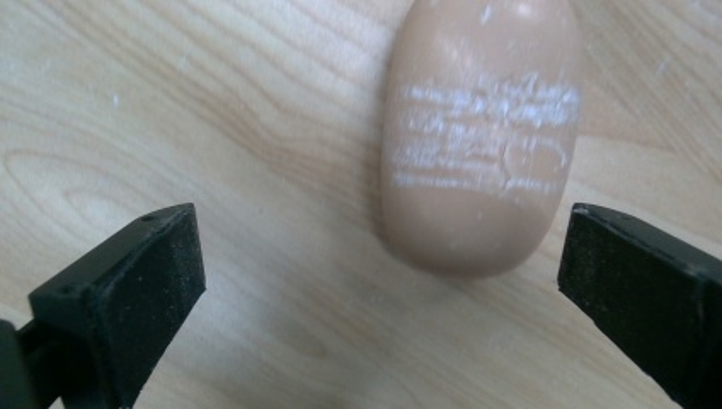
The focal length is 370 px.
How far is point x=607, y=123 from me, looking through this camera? approx. 124 mm
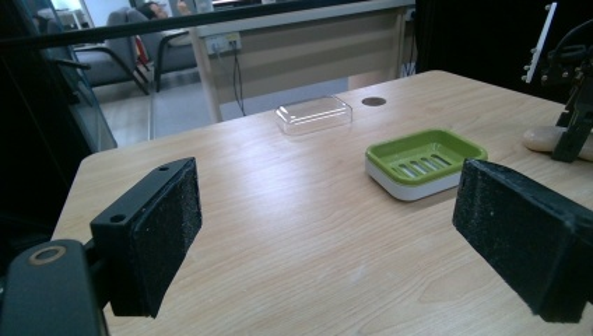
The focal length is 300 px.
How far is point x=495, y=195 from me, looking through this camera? approx. 81 mm
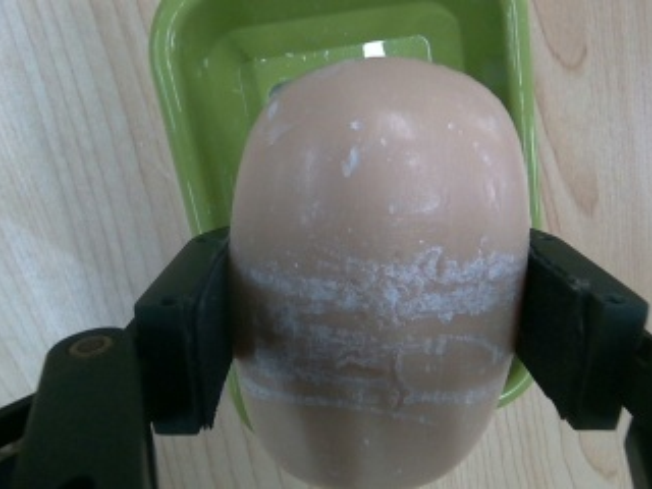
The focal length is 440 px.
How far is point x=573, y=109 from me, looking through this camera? approx. 150 mm
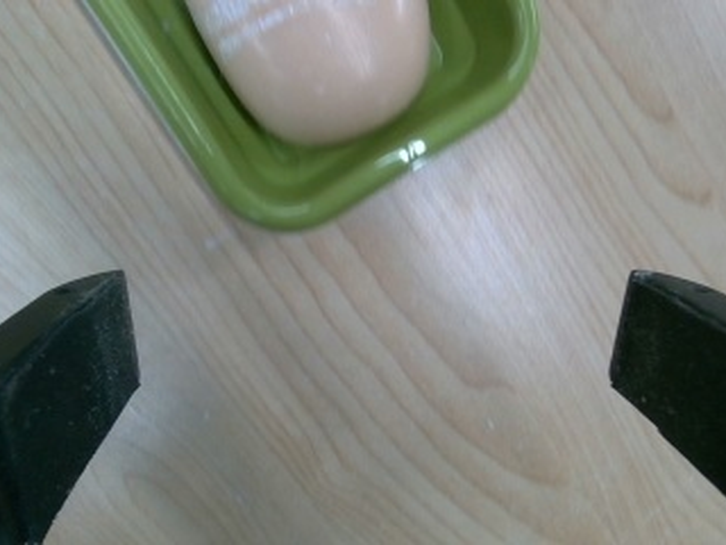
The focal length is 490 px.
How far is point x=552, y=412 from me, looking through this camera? approx. 183 mm
